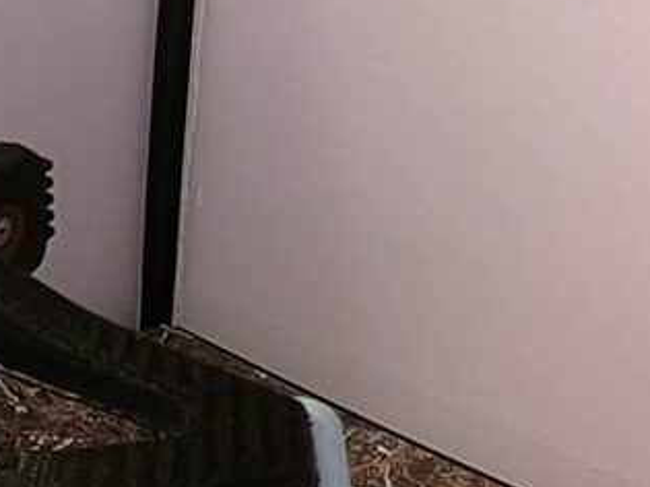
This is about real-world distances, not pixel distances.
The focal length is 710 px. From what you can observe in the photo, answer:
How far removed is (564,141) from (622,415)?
230 millimetres

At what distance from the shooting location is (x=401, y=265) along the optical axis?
65.9 cm

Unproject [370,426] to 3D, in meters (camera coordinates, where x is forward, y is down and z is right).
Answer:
(0.667, 0.175, 0.046)

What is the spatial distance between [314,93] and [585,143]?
27.0 centimetres

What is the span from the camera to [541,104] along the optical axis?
0.554 meters

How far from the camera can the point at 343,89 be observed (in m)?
0.663

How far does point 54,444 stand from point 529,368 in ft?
1.353

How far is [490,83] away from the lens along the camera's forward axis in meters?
0.576

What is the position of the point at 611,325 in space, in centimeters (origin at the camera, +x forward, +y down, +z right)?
(54.8, 6.6, 23.6)

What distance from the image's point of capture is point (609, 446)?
0.560m

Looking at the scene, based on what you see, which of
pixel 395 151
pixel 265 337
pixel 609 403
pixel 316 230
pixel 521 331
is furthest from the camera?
pixel 265 337

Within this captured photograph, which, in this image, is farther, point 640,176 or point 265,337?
point 265,337

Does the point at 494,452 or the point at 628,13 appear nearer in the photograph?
the point at 628,13

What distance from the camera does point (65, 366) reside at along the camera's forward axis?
0.086 meters

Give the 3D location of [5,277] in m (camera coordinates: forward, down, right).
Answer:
(0.090, 0.005, -0.043)

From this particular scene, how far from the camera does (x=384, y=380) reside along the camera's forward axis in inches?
27.14

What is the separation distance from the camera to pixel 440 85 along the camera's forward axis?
60.3cm

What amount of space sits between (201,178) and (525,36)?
1.321ft

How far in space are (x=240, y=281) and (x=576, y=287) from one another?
0.375 metres

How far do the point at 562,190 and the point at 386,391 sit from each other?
26.4cm

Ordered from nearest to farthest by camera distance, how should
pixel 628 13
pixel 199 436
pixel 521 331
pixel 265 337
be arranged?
pixel 199 436, pixel 628 13, pixel 521 331, pixel 265 337

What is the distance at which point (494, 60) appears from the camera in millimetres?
571

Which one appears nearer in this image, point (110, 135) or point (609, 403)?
point (609, 403)
